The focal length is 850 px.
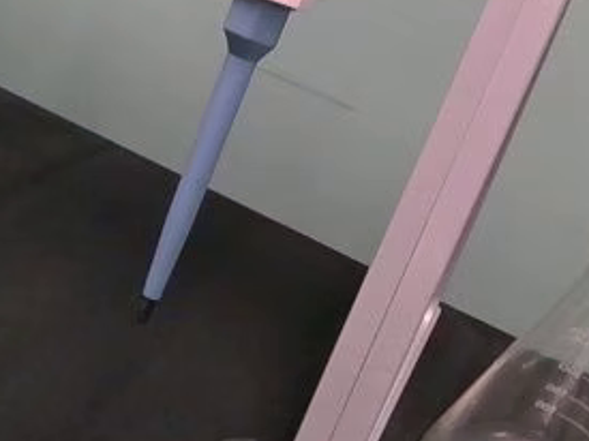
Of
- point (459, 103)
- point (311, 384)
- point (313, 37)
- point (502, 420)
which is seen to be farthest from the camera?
point (313, 37)

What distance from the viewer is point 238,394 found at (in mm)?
347

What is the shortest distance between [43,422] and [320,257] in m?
0.176

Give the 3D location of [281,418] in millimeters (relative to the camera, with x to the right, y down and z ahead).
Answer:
(-4, 78, 342)

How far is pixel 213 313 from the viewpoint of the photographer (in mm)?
386

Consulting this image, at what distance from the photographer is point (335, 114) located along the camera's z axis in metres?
0.721

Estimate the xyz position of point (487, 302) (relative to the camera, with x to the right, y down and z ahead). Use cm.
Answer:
(16.7, 7.1, 72.2)

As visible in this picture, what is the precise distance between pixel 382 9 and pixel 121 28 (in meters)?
0.253

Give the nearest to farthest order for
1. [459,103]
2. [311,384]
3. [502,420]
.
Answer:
[459,103] < [502,420] < [311,384]

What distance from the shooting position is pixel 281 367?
1.204 feet

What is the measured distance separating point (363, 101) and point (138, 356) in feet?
1.329

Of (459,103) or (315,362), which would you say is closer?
(459,103)

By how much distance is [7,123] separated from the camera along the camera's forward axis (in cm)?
47.5

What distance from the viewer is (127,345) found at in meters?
0.354

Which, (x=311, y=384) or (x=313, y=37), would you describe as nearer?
(x=311, y=384)

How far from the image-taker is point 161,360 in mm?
352

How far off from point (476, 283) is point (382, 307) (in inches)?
18.45

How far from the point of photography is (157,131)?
80.5cm

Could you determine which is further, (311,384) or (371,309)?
(311,384)

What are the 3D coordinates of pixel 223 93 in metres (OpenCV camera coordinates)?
(-0.021, -0.038, 0.252)

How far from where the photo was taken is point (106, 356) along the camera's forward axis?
13.65 inches

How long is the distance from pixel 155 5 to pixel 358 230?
270 mm

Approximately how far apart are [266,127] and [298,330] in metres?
0.387
